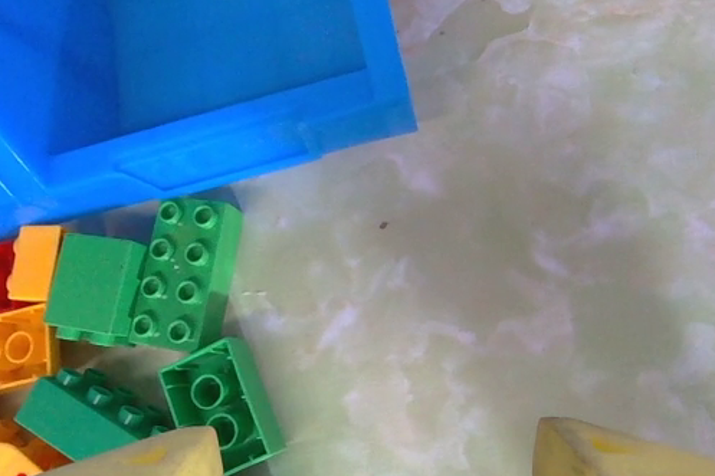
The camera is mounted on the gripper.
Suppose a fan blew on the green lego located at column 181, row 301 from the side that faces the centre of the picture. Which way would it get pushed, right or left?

left

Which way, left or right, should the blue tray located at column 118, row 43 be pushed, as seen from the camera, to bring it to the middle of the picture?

right

